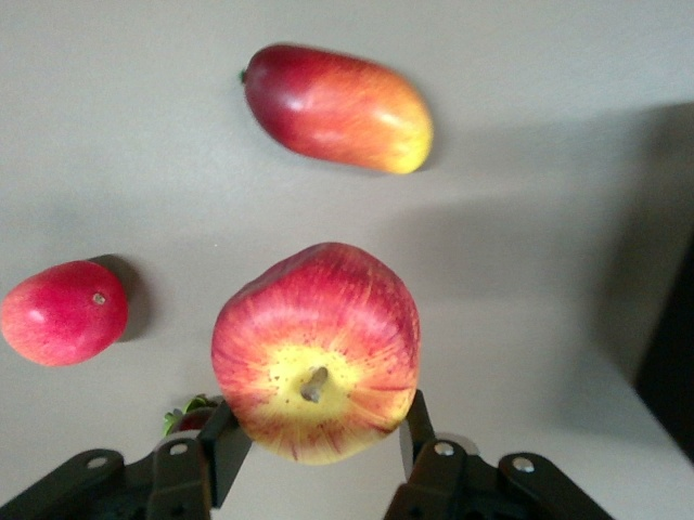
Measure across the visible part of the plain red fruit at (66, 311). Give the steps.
True span ≈ 7.1 cm
Opposite edges: (47, 268), (87, 360)
Span in the image = sqrt((87 - 47)^2 + (360 - 268)^2) = 100 px
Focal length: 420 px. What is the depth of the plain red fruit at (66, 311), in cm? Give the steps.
Depth = focal length * true span / span in the image = 420 * 7.1 / 100 = 29.8 cm
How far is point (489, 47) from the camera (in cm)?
27.1
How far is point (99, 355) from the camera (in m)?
0.364
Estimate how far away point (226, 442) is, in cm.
13.0
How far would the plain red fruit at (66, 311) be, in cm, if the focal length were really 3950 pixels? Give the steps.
Depth = focal length * true span / span in the image = 3950 * 7.1 / 100 = 280.4 cm
